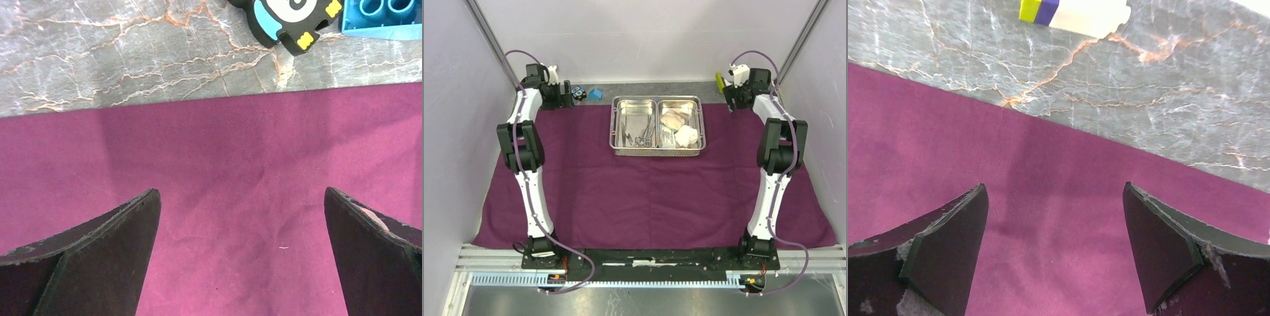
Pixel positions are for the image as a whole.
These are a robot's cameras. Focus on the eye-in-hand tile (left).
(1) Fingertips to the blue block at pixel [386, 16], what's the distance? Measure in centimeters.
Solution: Estimated at 13.9 cm.
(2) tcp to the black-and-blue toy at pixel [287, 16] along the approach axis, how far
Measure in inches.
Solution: 3.3 in along the approach axis.
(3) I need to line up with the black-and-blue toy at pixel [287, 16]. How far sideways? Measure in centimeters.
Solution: That's 2.7 cm to the right.
